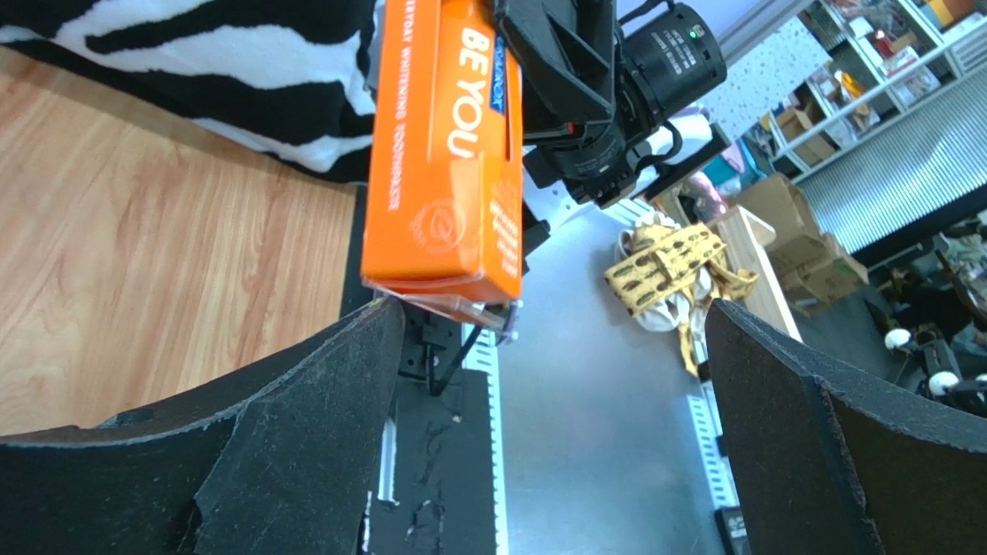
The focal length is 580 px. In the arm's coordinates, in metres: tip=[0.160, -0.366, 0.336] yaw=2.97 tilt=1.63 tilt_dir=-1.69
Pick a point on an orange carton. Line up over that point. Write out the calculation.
Orange carton: at (444, 190)
Spot straight below the gripper: below the picture
Error right in the picture: about -0.036 m
Error up in the picture: about 0.023 m
Picture right, in the arm's axes = (cos(yaw), sin(yaw)) = (cos(2.97), sin(2.97)) = (-0.985, 0.171)
Picture up, in the arm's axes = (-sin(yaw), cos(yaw)) = (-0.171, -0.985)
Move = error right * picture right + error up * picture up = -0.036 * (-0.985, 0.171) + 0.023 * (-0.171, -0.985) = (0.032, -0.029) m
New position = tip + move = (0.160, -0.366) + (0.032, -0.029) = (0.192, -0.395) m
Distance to move = sqrt(0.032^2 + (-0.029)^2) = 0.043 m
Lined up before the move (within 0.02 m)? 0.043 >= 0.02, so no
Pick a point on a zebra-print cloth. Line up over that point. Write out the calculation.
Zebra-print cloth: at (207, 11)
Spot straight below the gripper: below the picture
Error right in the picture: about -0.156 m
Error up in the picture: about 0.303 m
Picture right, in the arm's axes = (cos(yaw), sin(yaw)) = (cos(2.97), sin(2.97)) = (-0.985, 0.171)
Picture up, in the arm's axes = (-sin(yaw), cos(yaw)) = (-0.171, -0.985)
Move = error right * picture right + error up * picture up = -0.156 * (-0.985, 0.171) + 0.303 * (-0.171, -0.985) = (0.102, -0.325) m
New position = tip + move = (0.160, -0.366) + (0.102, -0.325) = (0.262, -0.691) m
Distance to move = sqrt(0.102^2 + (-0.325)^2) = 0.341 m
Lined up before the move (within 0.02 m)? 0.341 >= 0.02, so no
